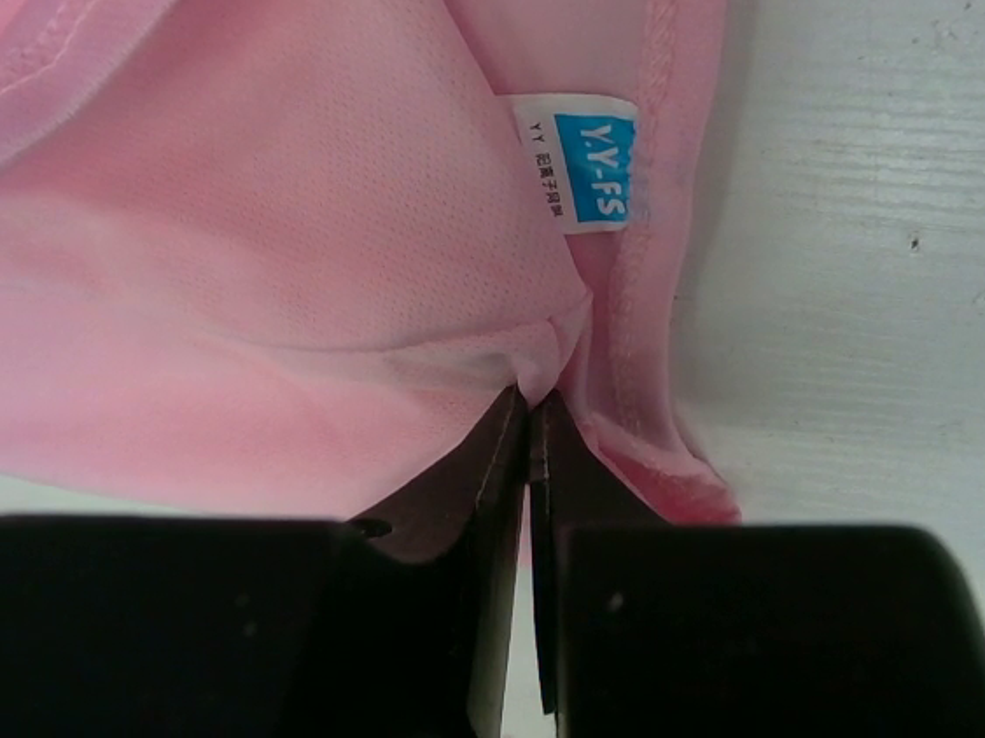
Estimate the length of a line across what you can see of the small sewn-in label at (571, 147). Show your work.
Real size: about 2.5 cm
Edge pixels: (571, 93), (571, 233)
Size in pixels = 233 - 93 = 140 px
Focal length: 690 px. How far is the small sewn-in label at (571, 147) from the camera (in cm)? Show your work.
Depth = focal length * real size / size in pixels = 690 * 2.5 / 140 = 12.3 cm
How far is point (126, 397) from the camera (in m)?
0.175
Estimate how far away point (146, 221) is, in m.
0.139
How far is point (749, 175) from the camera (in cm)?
11.3
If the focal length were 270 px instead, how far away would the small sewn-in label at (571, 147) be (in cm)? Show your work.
Depth = focal length * real size / size in pixels = 270 * 2.5 / 140 = 4.8 cm
